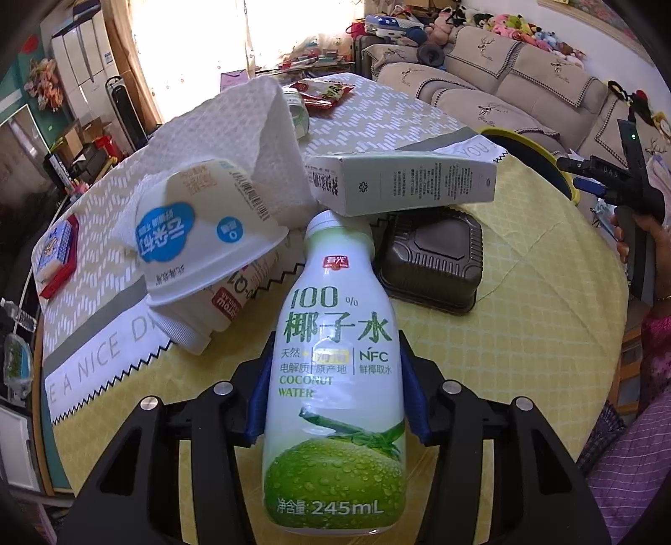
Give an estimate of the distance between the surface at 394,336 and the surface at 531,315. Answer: 0.135 metres
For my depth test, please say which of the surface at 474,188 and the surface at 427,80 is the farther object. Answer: the surface at 427,80
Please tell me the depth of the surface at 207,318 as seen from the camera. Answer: 0.128 metres
